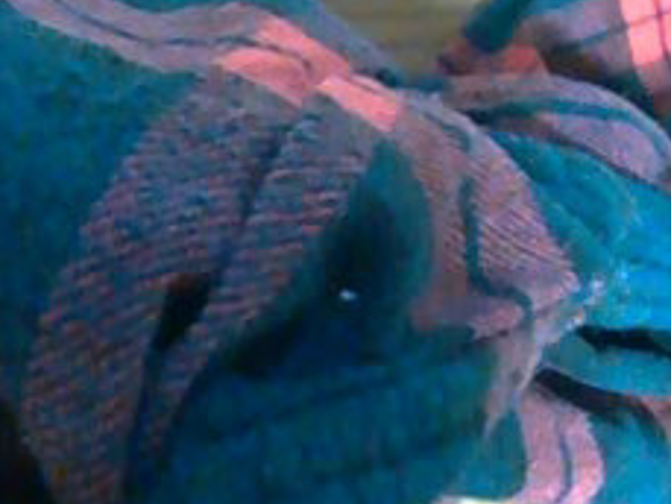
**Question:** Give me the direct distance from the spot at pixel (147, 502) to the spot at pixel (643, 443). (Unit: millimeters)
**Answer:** 239 mm

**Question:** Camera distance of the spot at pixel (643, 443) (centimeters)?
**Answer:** 29.8 cm

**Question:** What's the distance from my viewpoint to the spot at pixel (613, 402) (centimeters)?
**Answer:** 29.7 cm

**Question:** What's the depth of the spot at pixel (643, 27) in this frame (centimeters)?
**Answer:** 35.2 cm

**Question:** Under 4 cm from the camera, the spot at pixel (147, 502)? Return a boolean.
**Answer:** False

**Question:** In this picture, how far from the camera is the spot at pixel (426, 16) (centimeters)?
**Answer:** 36.7 cm

